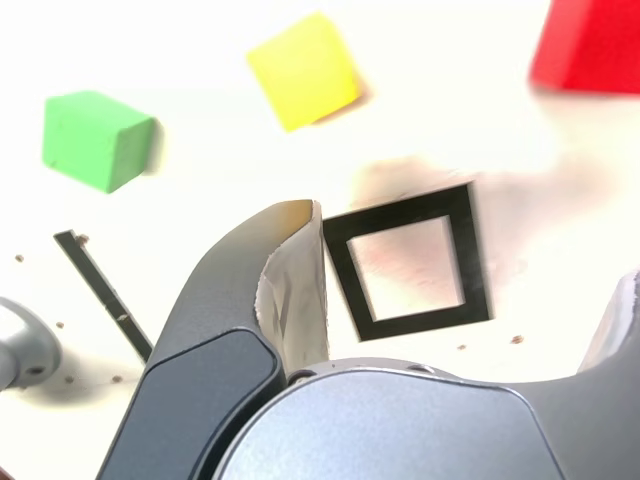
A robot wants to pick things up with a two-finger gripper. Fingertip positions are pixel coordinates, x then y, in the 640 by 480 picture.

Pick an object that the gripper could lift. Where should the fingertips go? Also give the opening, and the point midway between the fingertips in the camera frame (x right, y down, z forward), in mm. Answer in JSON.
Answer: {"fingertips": [[64, 86], [150, 183]], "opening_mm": 68, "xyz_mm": [-123, -61, 229]}

